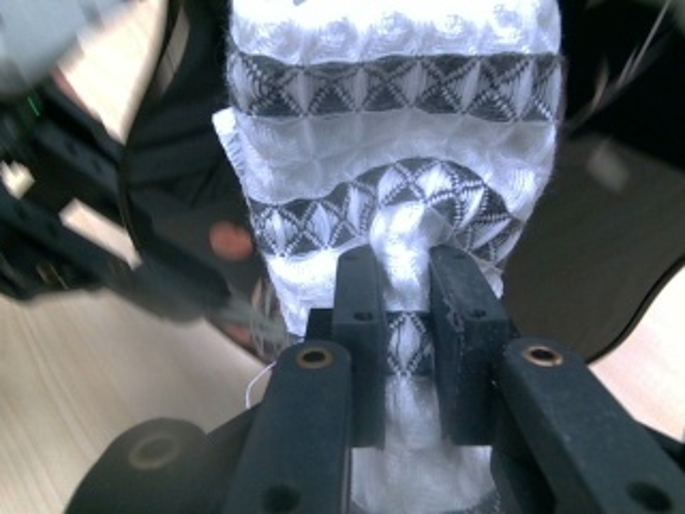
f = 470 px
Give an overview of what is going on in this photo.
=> A black two-jaw gripper is pinching a white and dark grey patterned piece of knitted or woven fabric. Behind it are dark, partly reflective-looking surfaces, blurry black mechanical parts on the left and a pale wood-like surface.
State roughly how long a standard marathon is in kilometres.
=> A standard marathon is about 42.2 kilometres long.
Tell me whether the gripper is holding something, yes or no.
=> Yes, some fabric.
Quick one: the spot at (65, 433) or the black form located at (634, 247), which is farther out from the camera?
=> the spot at (65, 433)
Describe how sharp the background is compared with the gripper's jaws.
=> The background is noticeably blurrier than the jaws, especially on the left side.
